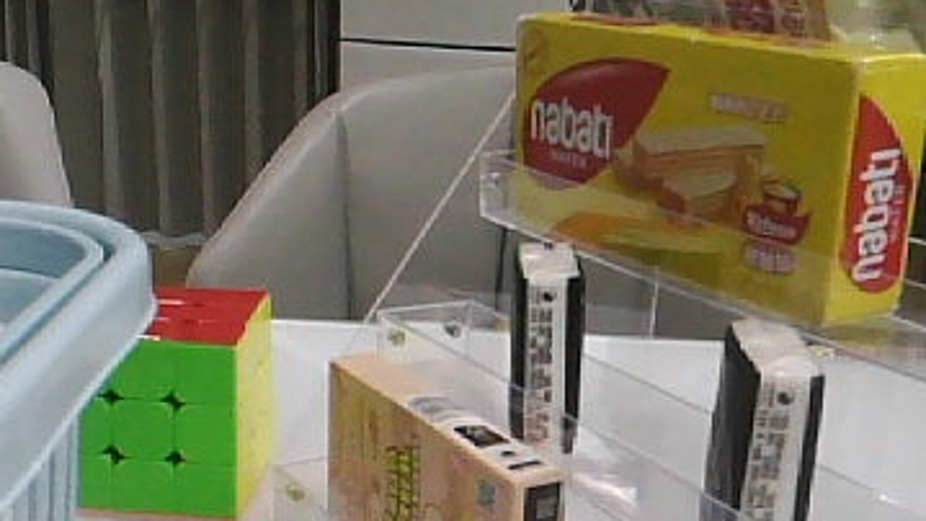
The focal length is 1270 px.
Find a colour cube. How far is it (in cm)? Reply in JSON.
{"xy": [176, 398], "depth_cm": 58.7}
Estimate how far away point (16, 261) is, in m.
0.382
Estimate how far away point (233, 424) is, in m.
0.590
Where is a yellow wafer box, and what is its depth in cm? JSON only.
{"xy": [715, 153], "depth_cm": 46.9}
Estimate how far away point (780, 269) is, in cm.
45.3
